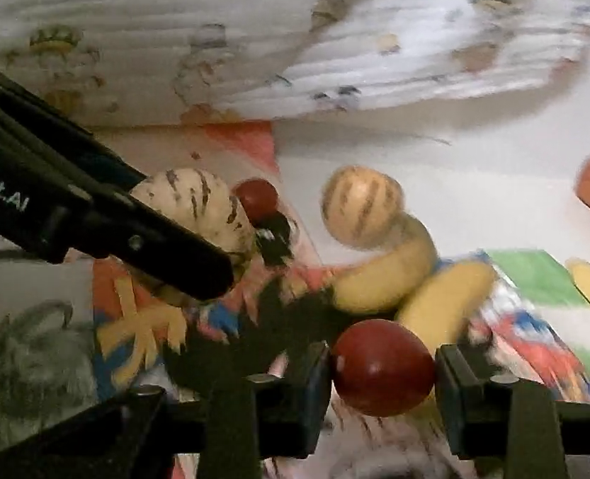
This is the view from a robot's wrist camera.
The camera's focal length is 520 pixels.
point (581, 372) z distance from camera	27.8 cm.
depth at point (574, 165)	50.3 cm.
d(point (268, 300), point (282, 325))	1.9 cm.
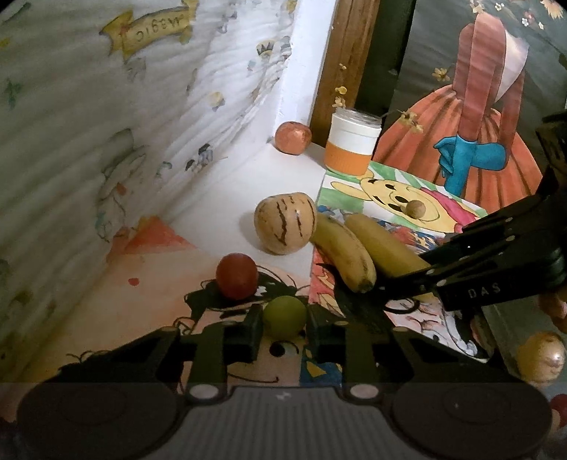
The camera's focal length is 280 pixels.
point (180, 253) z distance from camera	20.0 cm.
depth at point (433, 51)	53.4 cm.
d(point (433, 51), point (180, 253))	76.7 cm.
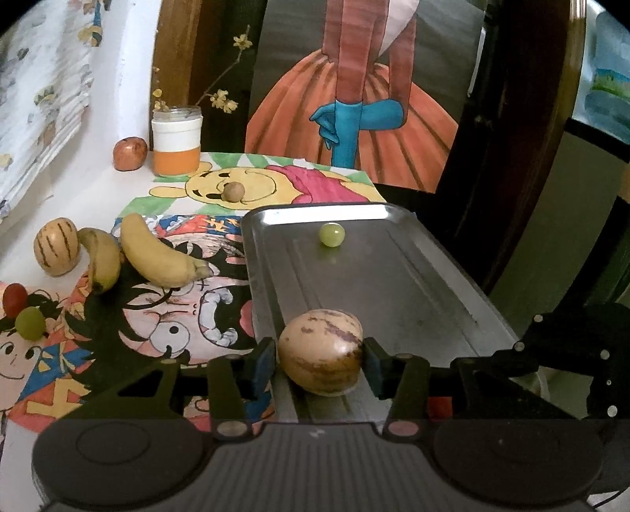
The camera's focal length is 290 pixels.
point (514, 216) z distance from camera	67.5 cm.
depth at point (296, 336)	13.8 cm.
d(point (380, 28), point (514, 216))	62.2 cm.
